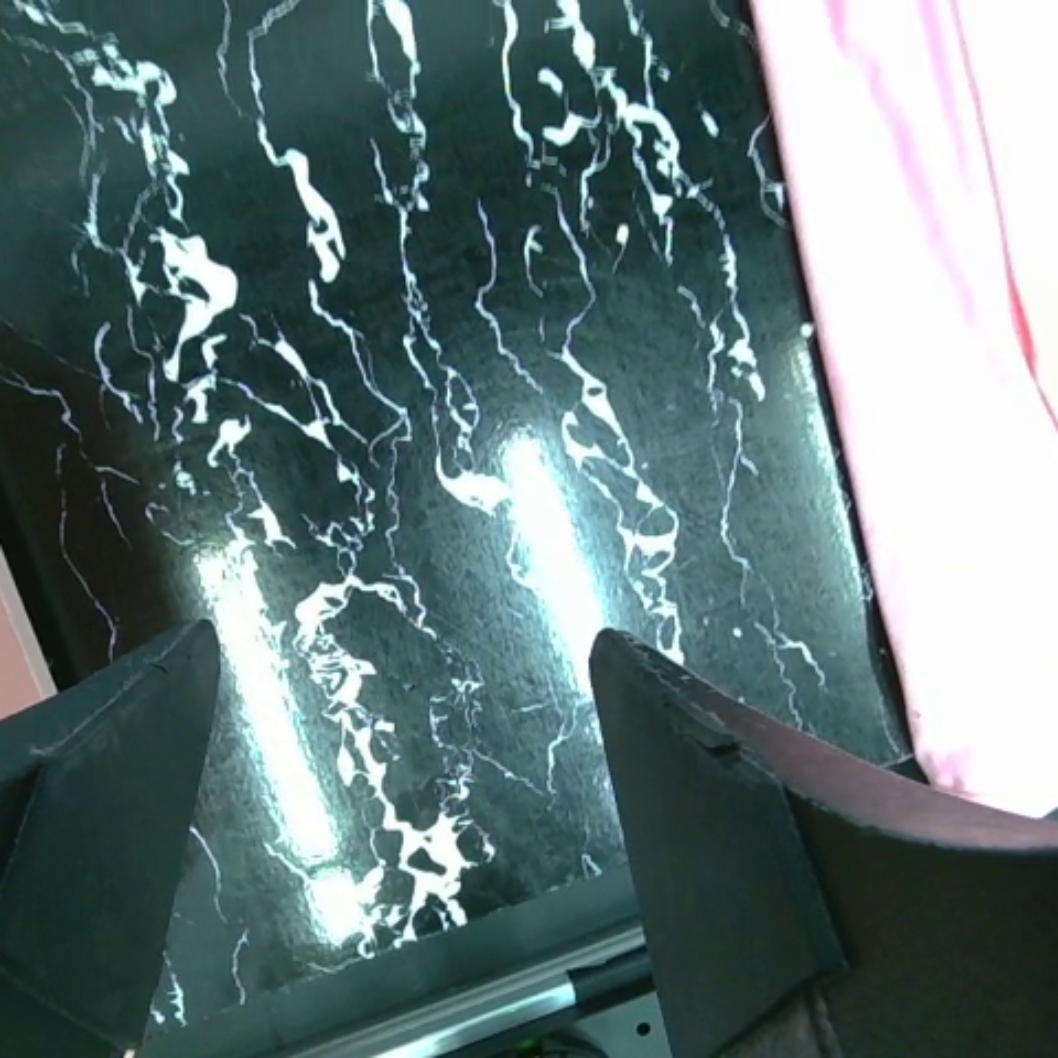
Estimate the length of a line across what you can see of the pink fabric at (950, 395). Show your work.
True span ≈ 8.6 cm
Edges: (840, 421), (1033, 376)
Apparent span = √((1033 − 840)² + (421 − 376)²) = 198 px
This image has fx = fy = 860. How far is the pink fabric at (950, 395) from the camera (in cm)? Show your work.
Depth = focal length × true span ÷ apparent span = 860 × 8.6 ÷ 198 = 37.4 cm
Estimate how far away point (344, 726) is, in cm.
35.8
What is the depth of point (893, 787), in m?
0.08
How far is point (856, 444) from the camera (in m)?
0.37
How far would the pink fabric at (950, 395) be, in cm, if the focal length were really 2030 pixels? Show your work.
Depth = focal length × true span ÷ apparent span = 2030 × 8.6 ÷ 198 = 88.2 cm
